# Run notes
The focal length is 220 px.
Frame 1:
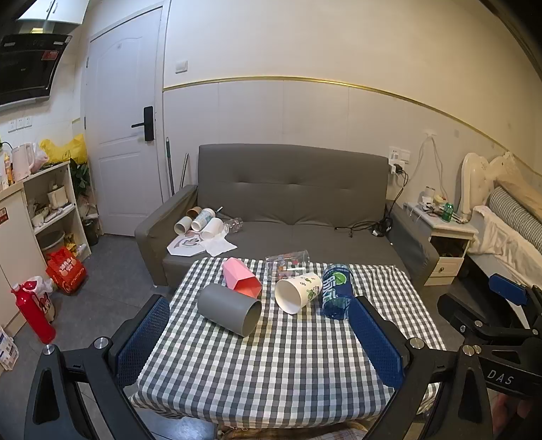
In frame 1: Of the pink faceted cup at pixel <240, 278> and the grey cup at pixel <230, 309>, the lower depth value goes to the grey cup.
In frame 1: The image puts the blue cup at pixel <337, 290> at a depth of 38.4 centimeters.
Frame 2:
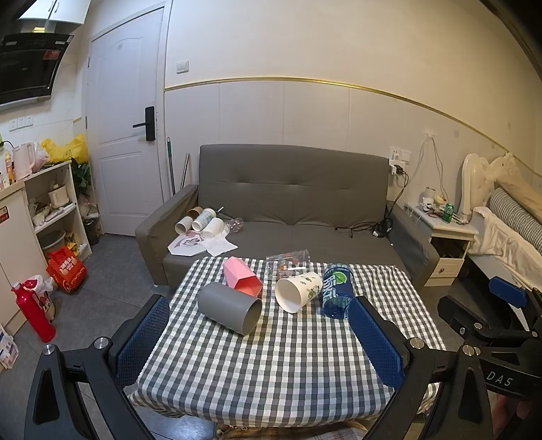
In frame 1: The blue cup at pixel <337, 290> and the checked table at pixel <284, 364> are 16.9 centimeters apart.
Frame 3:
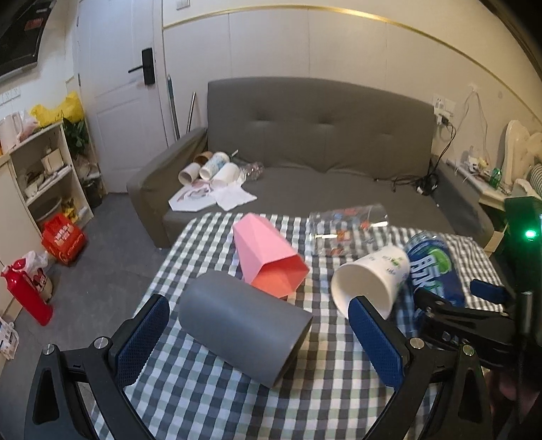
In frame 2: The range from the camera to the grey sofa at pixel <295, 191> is 125.9 centimeters.
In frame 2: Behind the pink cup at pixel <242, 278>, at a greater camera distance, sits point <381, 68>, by 60.7 centimeters.
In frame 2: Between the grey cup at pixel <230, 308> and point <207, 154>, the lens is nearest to the grey cup at pixel <230, 308>.
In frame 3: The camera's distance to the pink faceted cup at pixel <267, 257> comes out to 20.4 centimeters.
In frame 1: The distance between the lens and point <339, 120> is 119.8 centimeters.
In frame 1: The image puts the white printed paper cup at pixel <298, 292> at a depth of 37.8 centimeters.
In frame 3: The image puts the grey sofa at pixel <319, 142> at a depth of 97.2 centimeters.
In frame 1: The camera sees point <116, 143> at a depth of 133.1 centimeters.
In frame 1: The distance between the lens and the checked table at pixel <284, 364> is 29.7 centimeters.
